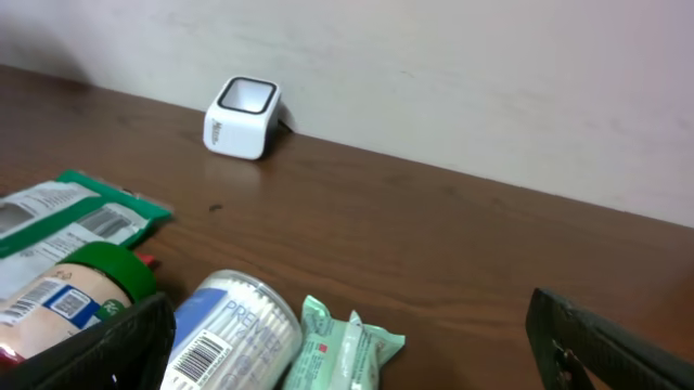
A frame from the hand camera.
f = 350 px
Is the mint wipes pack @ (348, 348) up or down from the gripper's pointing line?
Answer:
down
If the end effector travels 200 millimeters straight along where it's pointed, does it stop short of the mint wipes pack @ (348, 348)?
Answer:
no
